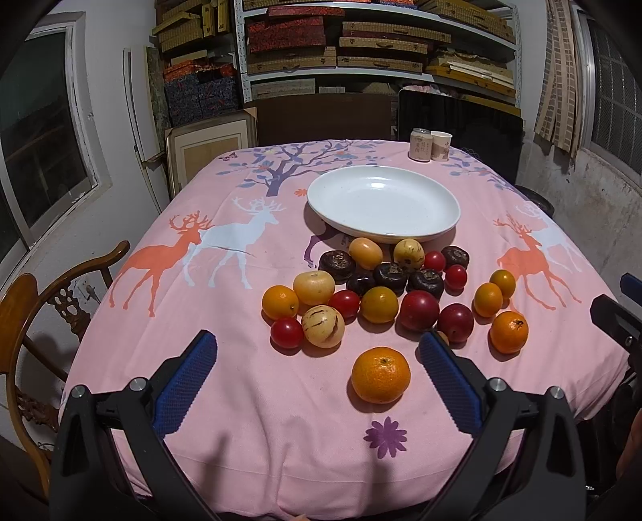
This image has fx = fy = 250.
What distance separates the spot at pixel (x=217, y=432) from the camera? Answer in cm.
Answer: 15.4cm.
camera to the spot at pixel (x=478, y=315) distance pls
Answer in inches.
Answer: The spot at pixel (x=478, y=315) sits about 9.2in away.
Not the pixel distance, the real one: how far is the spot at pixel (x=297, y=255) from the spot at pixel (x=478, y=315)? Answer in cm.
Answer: Roughly 24.1cm.
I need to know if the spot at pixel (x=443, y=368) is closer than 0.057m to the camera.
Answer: no
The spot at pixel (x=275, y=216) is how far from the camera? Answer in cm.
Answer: Close to 41.0cm.
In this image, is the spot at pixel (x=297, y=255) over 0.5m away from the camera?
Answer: no
